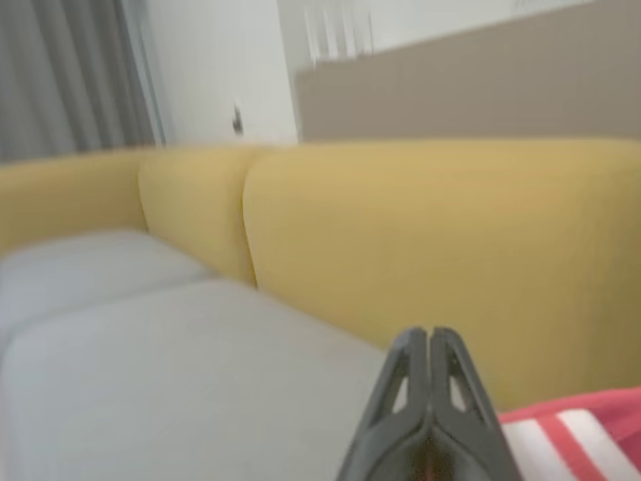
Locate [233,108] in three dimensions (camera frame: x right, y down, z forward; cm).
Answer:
(-32.5, -51.4, 223.5)

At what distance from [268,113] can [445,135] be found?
921 mm

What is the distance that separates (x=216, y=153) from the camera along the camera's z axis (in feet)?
5.853

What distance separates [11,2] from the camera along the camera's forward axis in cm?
310.5

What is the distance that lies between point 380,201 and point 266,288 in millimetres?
640

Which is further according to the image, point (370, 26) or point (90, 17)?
point (90, 17)

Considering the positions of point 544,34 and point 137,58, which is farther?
point 137,58

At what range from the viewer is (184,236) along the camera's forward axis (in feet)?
6.610

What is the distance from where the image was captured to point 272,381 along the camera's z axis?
80.9 centimetres

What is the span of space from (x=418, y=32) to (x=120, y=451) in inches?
53.32

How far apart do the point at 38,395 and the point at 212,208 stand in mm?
847

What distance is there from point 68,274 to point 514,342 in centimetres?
143.9

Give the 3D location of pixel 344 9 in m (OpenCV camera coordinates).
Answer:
(0.087, -0.749, 1.811)

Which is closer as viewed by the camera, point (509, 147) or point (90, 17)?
point (509, 147)

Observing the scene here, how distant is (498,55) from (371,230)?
434 mm

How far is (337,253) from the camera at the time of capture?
3.586 ft

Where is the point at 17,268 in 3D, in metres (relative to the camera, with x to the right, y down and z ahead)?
(-0.997, 0.102, 1.956)

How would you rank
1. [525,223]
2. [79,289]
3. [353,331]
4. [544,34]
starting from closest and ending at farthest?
[525,223] < [544,34] < [353,331] < [79,289]

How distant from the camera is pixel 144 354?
0.993 metres

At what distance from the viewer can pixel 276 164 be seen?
1372mm

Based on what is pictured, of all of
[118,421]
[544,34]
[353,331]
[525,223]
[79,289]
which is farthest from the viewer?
[79,289]

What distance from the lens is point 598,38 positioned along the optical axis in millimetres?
827

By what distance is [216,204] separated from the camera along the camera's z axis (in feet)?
5.451
